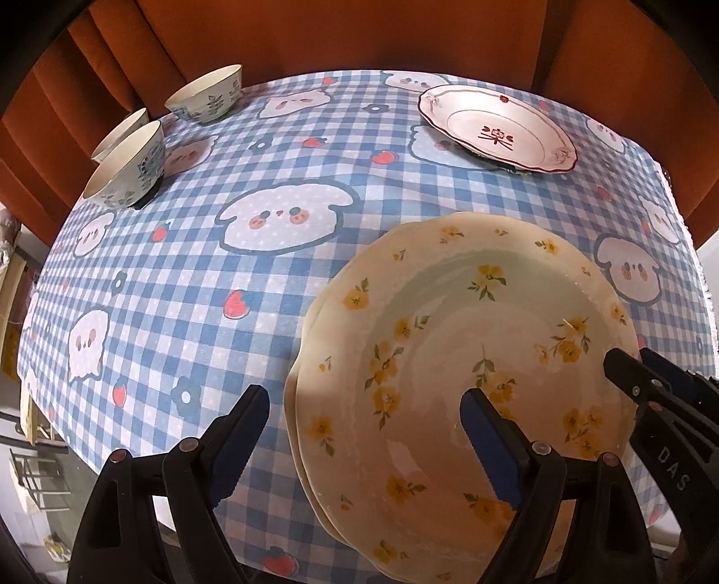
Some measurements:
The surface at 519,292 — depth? 5.4 inches
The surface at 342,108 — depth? 10.2 inches
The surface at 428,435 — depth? 4.9 inches
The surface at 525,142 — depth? 8.5 inches
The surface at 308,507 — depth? 5.0 inches
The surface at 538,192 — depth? 7.8 inches
